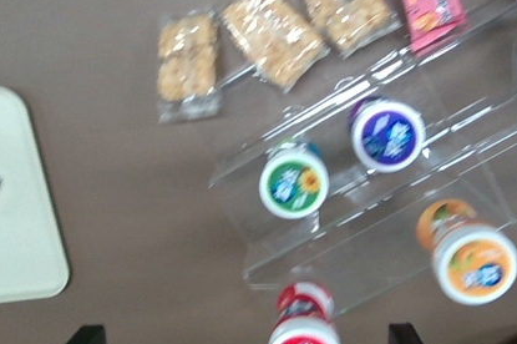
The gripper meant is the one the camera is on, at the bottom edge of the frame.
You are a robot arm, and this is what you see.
Which direction and how far sideways to align the fingertips with the green gum at pixel (x=294, y=182)? Roughly is fine.
=> 2 cm right.
would 30 cm of forward travel leave the gripper short of the green gum at pixel (x=294, y=182)
=> Nope.
